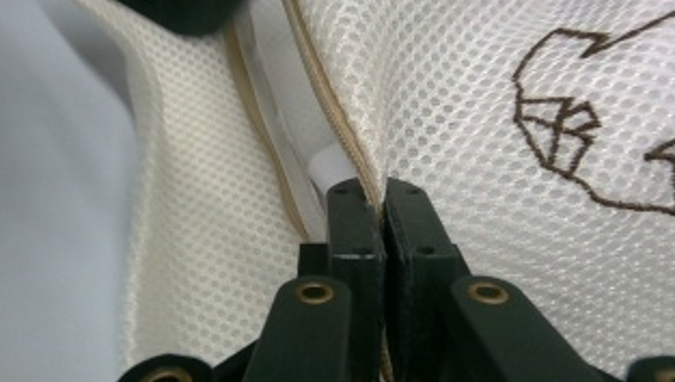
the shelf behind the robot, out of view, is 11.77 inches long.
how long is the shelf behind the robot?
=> 11.77 inches
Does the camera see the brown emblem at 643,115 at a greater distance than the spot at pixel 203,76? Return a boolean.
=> False
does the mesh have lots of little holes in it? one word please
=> yes
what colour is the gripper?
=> black
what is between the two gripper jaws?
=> the zippered edge of the mesh material is between them.
